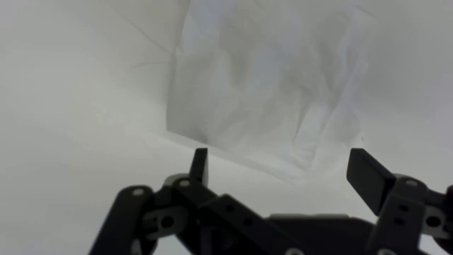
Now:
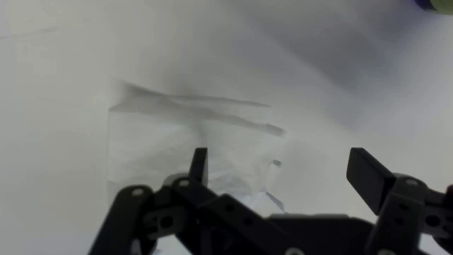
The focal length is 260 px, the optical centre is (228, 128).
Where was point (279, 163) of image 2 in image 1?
hidden
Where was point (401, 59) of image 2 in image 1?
out of view
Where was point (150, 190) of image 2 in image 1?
on the gripper
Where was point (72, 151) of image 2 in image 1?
[239, 181]
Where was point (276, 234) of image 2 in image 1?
on the gripper
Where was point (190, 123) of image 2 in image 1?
[335, 153]
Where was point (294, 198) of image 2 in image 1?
hidden
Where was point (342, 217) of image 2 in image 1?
on the gripper
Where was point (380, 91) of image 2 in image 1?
out of view
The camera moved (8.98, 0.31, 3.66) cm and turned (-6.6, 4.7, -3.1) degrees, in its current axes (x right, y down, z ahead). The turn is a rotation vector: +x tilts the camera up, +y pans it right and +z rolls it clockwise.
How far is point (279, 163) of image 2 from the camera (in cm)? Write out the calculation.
In image 1: hidden, so can't triangulate
Estimated depth: about 19.7 cm
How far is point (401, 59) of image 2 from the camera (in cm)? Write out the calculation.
In image 1: out of view, so can't triangulate
Estimated depth: about 16.8 cm
